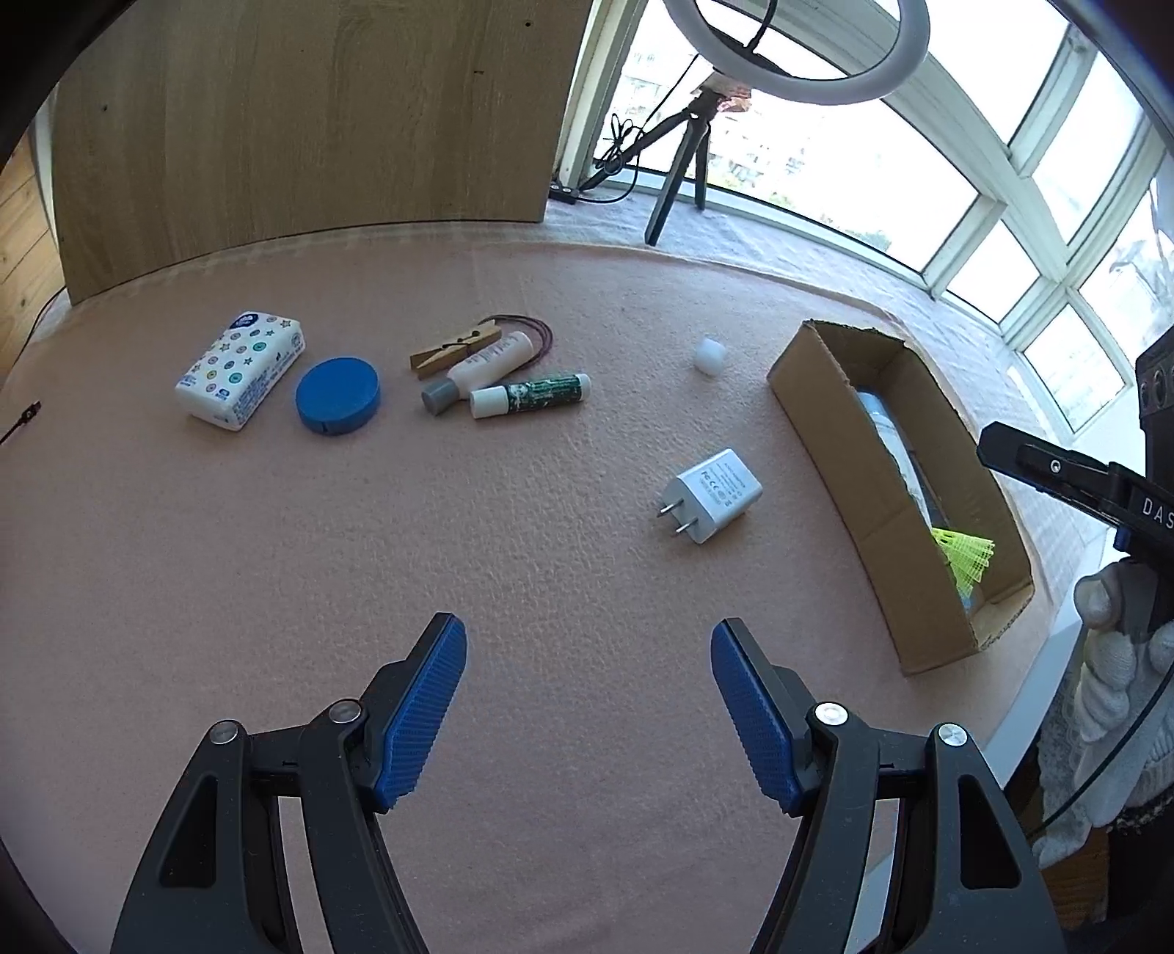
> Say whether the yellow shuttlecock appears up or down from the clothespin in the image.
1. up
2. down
2
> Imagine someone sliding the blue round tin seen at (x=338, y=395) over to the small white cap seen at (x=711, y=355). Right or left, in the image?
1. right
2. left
1
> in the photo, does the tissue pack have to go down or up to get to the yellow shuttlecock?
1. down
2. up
1
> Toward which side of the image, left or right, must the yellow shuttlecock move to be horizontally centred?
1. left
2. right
1
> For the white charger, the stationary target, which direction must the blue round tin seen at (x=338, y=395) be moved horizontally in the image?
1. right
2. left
1
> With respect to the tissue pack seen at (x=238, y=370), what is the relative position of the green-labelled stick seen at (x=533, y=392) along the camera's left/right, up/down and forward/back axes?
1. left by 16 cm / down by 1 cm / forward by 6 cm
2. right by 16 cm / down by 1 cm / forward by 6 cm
2
